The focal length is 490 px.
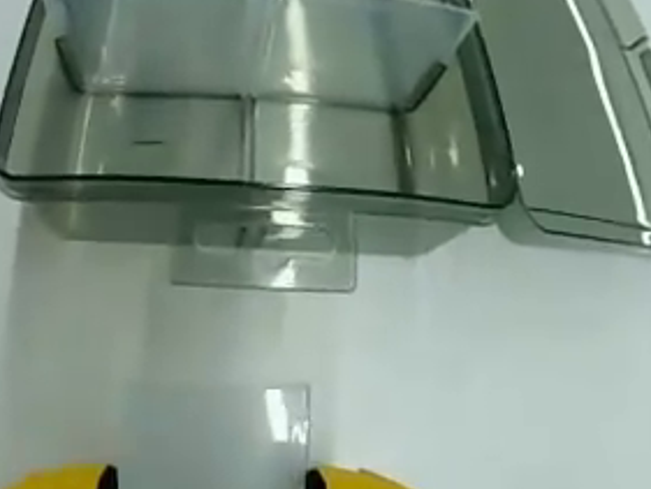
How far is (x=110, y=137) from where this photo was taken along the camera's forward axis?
0.435 feet

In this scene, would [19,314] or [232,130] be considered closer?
[19,314]

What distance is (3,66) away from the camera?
0.433 ft

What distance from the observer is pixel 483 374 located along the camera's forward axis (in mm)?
142

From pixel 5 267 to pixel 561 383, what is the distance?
0.18 metres

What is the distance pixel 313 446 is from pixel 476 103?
10.0 centimetres

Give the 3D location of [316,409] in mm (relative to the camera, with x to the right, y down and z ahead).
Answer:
(-1, 44, 127)

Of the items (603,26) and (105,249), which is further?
(603,26)

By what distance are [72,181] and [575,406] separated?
165 millimetres

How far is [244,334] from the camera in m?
0.13

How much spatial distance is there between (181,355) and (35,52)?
8.6 cm

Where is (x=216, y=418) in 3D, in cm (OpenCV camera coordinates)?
(-2.7, 4.5, 12.0)

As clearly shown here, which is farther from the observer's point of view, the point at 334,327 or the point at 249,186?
the point at 334,327

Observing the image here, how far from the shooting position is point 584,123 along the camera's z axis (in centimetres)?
15.3

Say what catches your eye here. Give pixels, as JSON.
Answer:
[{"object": "clear divider", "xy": [216, 453]}]

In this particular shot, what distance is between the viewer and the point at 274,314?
5.17 inches

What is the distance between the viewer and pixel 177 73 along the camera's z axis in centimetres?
13.8

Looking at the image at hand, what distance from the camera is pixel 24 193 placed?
0.08 m
